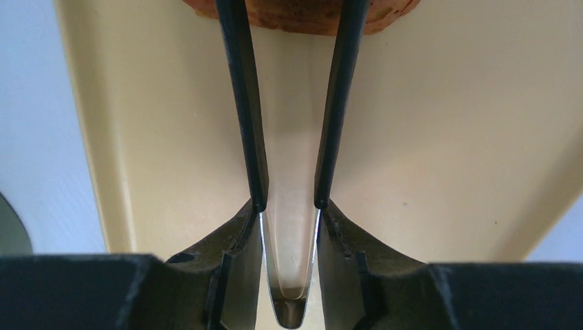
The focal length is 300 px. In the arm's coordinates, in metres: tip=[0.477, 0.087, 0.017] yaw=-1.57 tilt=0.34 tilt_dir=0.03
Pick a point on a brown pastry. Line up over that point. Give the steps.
Brown pastry: at (302, 16)
Going straight down, the gripper lands at: (290, 195)
Gap right in the picture ≈ 0.004 m
Gap up in the picture ≈ 0.083 m
Picture right, in the arm's axes = (cos(yaw), sin(yaw)) = (cos(-1.57), sin(-1.57)) = (0.001, -1.000)
Picture up, in the arm's axes = (-sin(yaw), cos(yaw)) = (1.000, 0.001)
Move = gap right · picture right + gap up · picture up = 0.004 · (0.001, -1.000) + 0.083 · (1.000, 0.001) = (0.083, -0.004) m
Target = tip + move = (0.477, 0.087) + (0.083, -0.004) = (0.560, 0.083) m
Distance to move = √(0.083² + (-0.004)²) = 0.083 m
Lined up already (within 0.02 m)? 0.083 ≥ 0.02, so no
